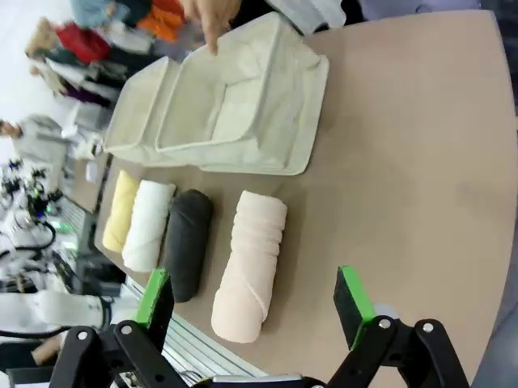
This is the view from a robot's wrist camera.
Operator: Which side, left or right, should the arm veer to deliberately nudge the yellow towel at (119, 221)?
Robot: Left
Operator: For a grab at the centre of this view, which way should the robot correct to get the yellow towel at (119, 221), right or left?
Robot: Left
